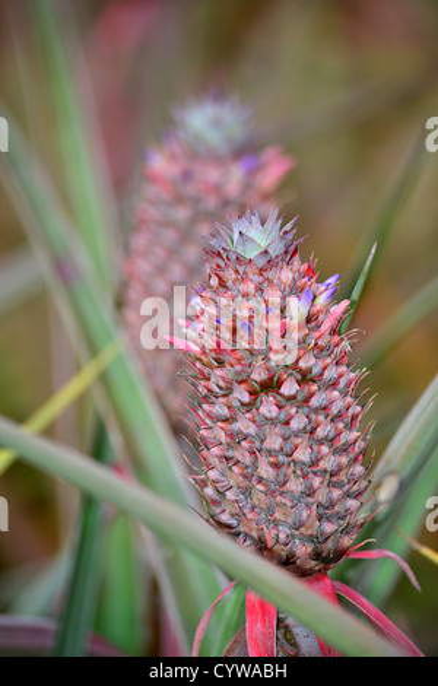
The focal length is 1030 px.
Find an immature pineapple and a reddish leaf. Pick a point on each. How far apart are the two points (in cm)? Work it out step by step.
Immature pineapple: at (275, 399), depth ≈ 36.0 cm
Reddish leaf: at (377, 618), depth ≈ 37.3 cm
Difference across the image ≈ 8.8 cm
Depth difference = 37.3 − 36.0 = 1.3 cm
Straight-line distance = √(difference across the image² + depth difference²) = √(8.8² + 1.3²) = 8.9 cm
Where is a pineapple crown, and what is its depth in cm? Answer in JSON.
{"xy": [256, 237], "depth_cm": 36.6}
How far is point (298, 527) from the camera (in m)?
0.36
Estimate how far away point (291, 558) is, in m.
0.37
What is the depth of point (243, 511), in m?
0.37
